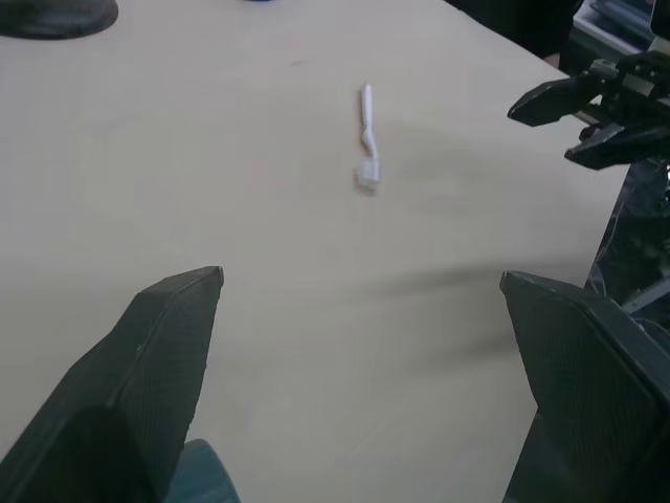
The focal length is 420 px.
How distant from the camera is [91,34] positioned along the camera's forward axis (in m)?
0.388

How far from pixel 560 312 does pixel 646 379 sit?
0.060ft

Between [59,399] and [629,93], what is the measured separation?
33.3cm

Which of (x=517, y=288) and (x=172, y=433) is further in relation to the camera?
(x=517, y=288)

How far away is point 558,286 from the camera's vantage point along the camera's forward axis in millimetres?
82

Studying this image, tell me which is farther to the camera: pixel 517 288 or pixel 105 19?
pixel 105 19

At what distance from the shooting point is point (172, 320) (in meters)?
0.070

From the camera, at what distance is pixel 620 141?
0.257 meters

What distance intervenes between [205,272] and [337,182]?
252 mm

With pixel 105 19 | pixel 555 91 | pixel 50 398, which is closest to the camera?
pixel 50 398

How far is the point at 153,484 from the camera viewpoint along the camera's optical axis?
6.2cm

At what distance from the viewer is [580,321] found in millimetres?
70

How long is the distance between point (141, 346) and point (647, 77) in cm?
32.7

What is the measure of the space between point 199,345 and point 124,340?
20mm

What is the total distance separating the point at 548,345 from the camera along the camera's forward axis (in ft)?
0.259

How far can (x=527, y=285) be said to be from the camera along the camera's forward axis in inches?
3.53

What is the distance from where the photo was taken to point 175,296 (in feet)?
0.242

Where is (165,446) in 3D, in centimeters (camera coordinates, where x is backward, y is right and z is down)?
(-6.6, -2.7, 3.1)

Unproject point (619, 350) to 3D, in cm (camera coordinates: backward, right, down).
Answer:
(-6.3, 4.4, 1.5)

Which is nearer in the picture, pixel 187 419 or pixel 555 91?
pixel 187 419

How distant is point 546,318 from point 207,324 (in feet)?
0.226

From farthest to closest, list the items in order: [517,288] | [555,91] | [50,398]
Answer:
[555,91] → [517,288] → [50,398]

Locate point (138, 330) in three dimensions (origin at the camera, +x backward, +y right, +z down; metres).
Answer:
(-0.065, -0.031, 0.012)
